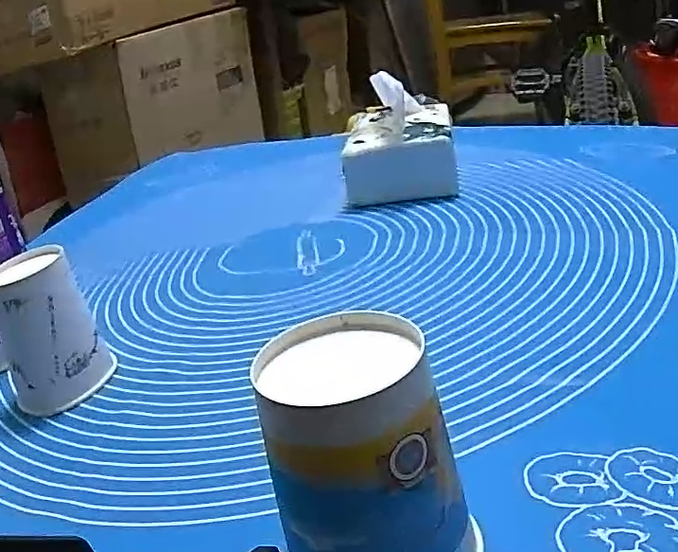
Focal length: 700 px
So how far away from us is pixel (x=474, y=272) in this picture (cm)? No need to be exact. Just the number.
43
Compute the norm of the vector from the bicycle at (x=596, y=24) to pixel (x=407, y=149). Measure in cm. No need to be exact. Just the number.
83
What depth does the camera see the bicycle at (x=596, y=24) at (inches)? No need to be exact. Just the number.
46
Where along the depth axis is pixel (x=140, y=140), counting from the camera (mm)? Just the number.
1244
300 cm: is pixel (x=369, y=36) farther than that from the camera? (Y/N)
N
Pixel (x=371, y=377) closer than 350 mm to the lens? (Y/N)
Y
